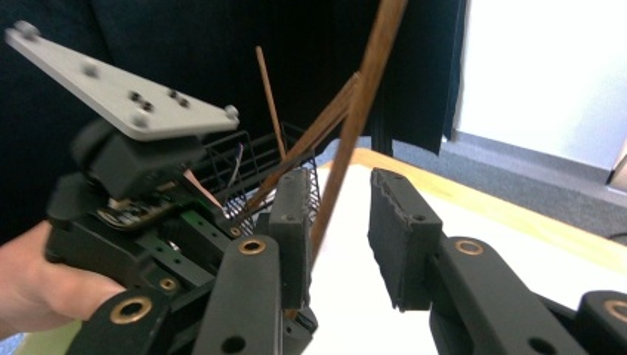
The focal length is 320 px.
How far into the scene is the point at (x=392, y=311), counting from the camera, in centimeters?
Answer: 32.7 centimeters
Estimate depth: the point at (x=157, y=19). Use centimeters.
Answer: 94.7 centimeters
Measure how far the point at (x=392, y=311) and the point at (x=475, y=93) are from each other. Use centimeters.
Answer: 173.2 centimeters
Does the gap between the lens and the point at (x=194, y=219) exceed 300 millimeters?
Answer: No
